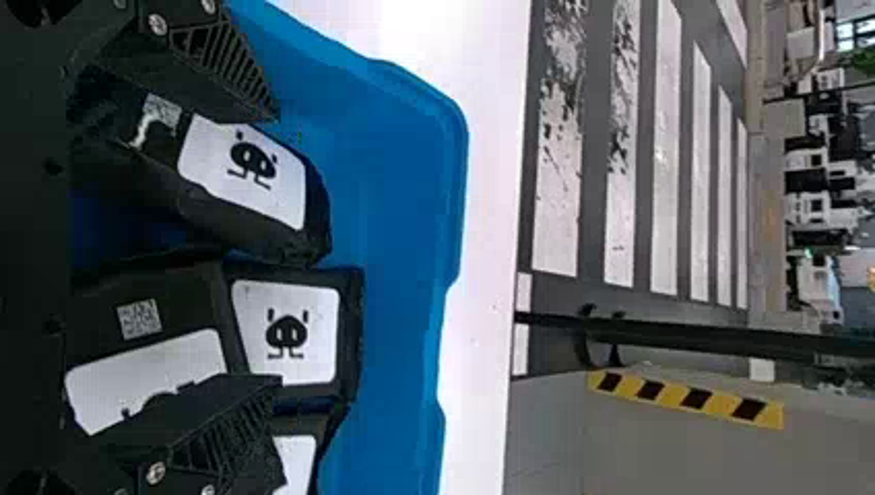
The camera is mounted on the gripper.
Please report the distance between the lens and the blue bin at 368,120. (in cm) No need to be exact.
30
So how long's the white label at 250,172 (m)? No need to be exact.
0.06
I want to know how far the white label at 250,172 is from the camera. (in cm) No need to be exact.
22
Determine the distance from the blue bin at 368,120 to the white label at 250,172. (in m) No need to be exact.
0.10
